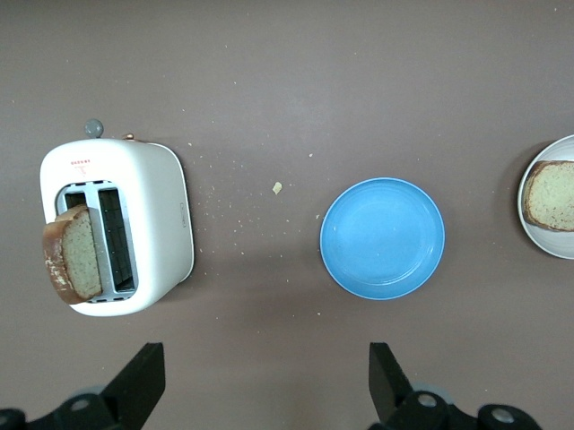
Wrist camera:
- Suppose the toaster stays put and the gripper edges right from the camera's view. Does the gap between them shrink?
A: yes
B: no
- B
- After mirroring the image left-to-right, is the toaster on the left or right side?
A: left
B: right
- B
